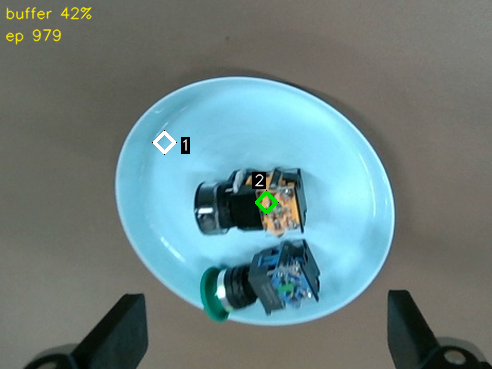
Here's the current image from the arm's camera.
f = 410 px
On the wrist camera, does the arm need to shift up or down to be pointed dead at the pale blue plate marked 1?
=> Up.
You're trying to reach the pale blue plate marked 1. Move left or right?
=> Left.
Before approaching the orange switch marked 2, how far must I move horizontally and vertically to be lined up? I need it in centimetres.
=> 0.8 cm left, then 2.0 cm up.
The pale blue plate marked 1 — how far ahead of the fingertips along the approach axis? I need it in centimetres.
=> 11.5 cm.
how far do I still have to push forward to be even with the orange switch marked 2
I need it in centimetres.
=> 8.8 cm.
